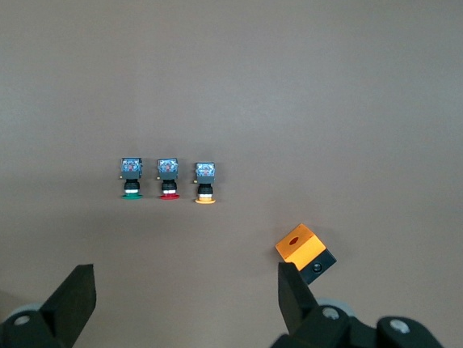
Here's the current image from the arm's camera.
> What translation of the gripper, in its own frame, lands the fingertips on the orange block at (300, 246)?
Right by 18.2 cm, down by 14.8 cm, forward by 37.6 cm.
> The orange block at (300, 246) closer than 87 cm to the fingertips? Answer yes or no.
Yes.
